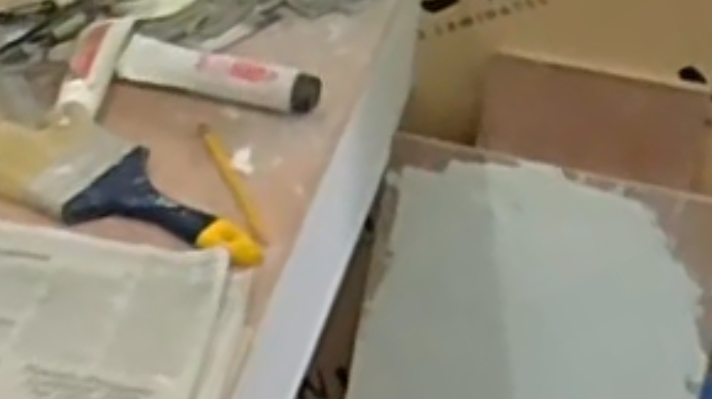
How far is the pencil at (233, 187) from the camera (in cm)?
106.5
